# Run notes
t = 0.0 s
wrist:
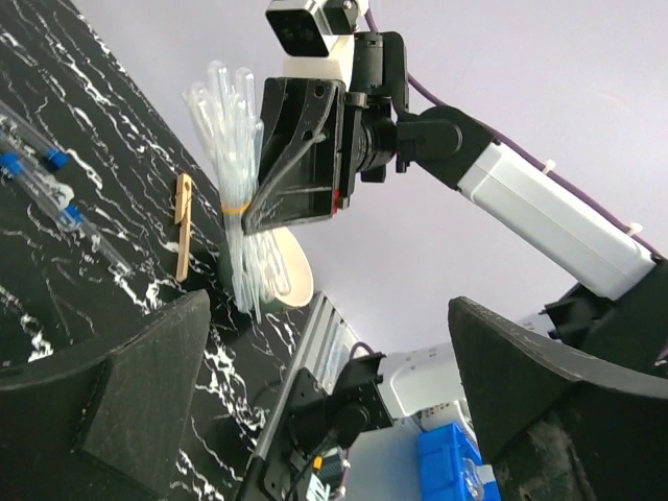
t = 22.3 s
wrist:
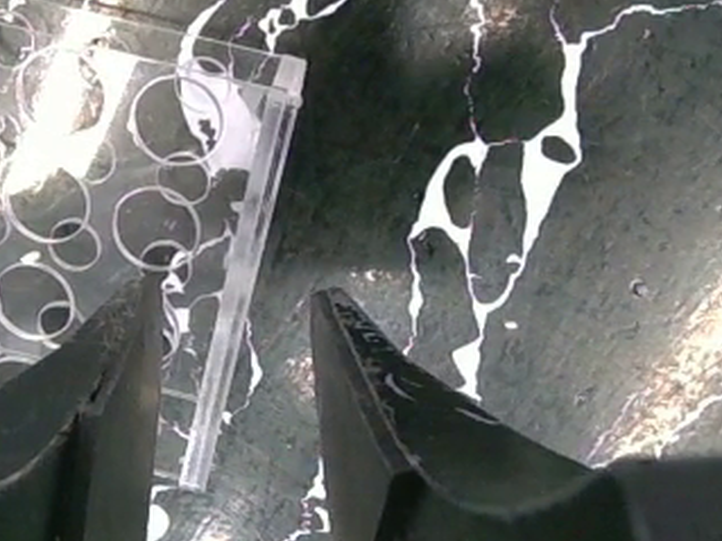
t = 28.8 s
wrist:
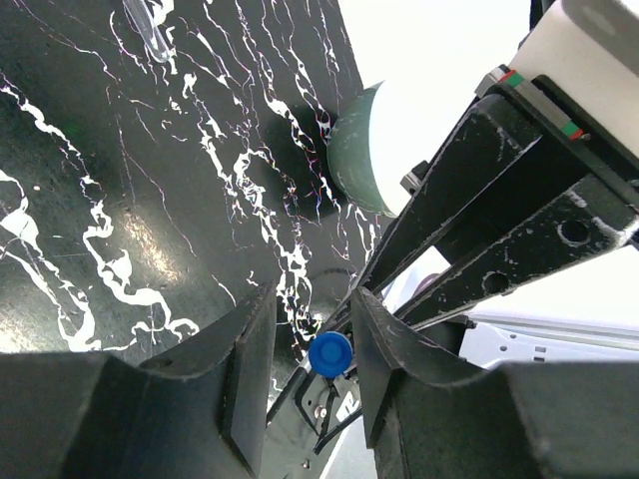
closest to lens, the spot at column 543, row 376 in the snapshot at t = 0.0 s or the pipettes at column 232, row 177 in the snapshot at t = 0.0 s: the spot at column 543, row 376 in the snapshot at t = 0.0 s
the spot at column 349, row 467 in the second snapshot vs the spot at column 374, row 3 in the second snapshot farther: the spot at column 374, row 3 in the second snapshot
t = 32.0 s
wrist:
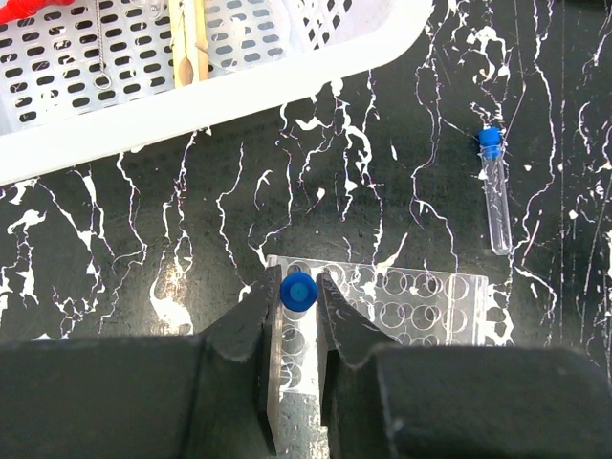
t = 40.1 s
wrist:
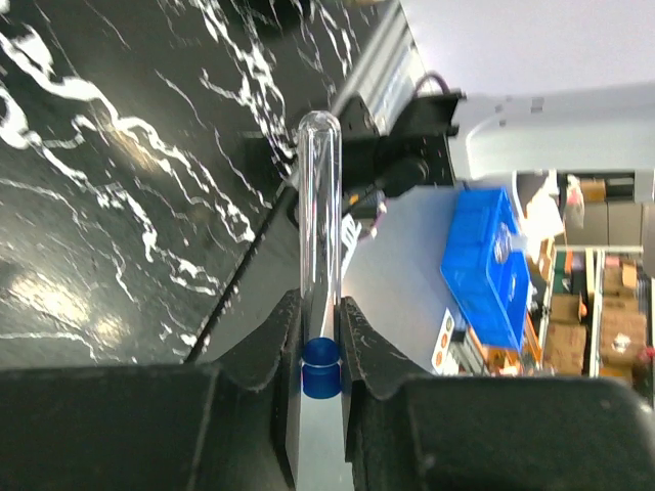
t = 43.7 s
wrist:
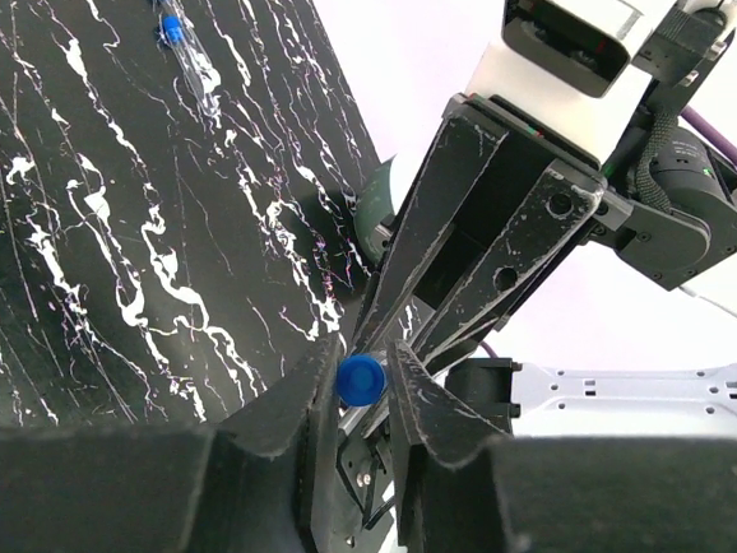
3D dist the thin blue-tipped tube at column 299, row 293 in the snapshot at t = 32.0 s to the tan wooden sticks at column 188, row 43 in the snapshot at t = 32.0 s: 173mm
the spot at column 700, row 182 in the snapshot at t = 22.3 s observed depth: 175mm
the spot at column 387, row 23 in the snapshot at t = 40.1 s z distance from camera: 564mm
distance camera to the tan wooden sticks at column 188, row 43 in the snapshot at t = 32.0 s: 216mm
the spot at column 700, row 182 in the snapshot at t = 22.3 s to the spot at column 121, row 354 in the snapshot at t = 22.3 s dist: 119mm
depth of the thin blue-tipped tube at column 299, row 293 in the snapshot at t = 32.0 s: 125mm
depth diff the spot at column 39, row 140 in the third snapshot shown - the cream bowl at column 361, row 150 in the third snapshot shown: -176mm
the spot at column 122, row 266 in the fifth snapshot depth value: 271mm
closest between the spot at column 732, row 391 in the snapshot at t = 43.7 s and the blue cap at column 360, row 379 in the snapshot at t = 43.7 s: the blue cap at column 360, row 379 in the snapshot at t = 43.7 s
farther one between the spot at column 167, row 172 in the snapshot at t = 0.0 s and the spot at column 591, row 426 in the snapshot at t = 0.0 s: the spot at column 167, row 172 in the snapshot at t = 0.0 s
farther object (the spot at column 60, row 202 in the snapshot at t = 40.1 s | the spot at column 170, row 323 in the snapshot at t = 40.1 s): the spot at column 170, row 323 in the snapshot at t = 40.1 s
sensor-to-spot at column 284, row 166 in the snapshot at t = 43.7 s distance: 515mm
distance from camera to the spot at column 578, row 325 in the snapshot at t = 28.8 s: 653mm
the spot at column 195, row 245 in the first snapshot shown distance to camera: 548mm
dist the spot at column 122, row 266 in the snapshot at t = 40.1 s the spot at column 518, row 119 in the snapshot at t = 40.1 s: 321mm
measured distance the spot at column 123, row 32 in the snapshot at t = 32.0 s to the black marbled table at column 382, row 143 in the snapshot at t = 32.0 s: 183mm
